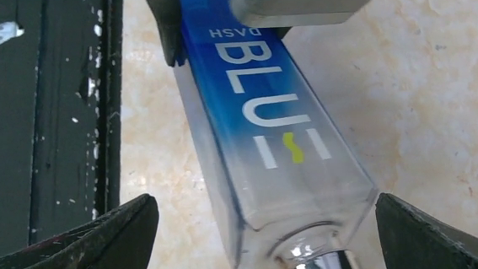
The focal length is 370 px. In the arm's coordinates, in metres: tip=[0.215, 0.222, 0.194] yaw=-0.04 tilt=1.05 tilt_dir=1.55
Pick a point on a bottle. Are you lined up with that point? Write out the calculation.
Bottle: pixel (292, 190)
Where the gripper would land, going straight down: (267, 202)
Offset right in the picture ≈ 0.010 m
Offset up in the picture ≈ 0.004 m
Picture right, in the arm's axes = (cos(yaw), sin(yaw)) = (cos(-0.04), sin(-0.04)) = (0.999, -0.040)
Picture up, in the arm's axes = (-sin(yaw), cos(yaw)) = (0.040, 0.999)
Move = offset right · picture right + offset up · picture up = 0.010 · (0.999, -0.040) + 0.004 · (0.040, 0.999) = (0.010, 0.004) m
Goal = tip + move = (0.215, 0.222) + (0.010, 0.004) = (0.225, 0.226) m
Distance to move = √(0.010² + 0.004²) = 0.011 m
Lined up (within 0.02 m)? 0.011 < 0.02, so yes
